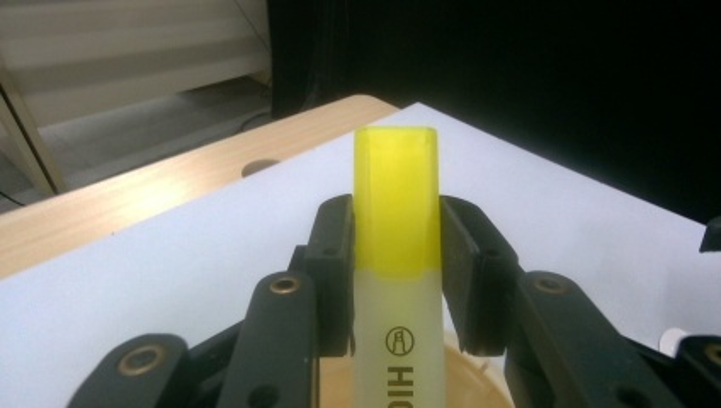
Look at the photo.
(1) Estimate the distance between the camera and the highlighter near 400,255.
Solution: approx. 8.8cm
(2) what is distance of pixel 28,84 to the camera
Solution: approx. 105.5cm
(3) Camera-to-pixel 152,96 range?
Solution: approx. 134.0cm
